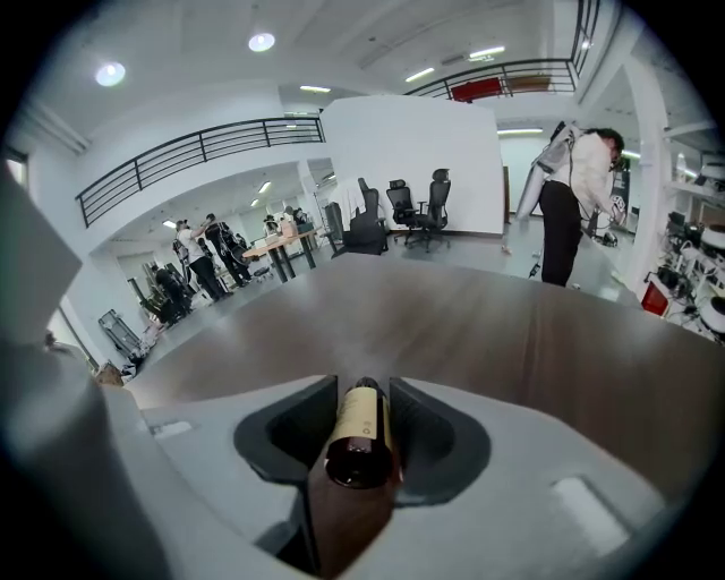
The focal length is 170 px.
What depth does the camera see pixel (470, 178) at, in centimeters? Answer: ~214.9 centimeters
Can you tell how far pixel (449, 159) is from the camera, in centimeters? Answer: ~218.8 centimeters
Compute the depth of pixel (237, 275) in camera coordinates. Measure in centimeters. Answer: ~303.6 centimeters
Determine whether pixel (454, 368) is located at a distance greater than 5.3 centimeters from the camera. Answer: yes
